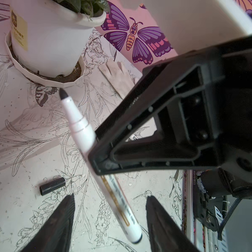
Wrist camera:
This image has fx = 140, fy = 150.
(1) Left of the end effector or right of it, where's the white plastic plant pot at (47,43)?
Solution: Left
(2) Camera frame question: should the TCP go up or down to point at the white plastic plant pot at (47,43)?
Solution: Up
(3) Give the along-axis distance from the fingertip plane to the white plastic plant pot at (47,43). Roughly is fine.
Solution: 21 cm
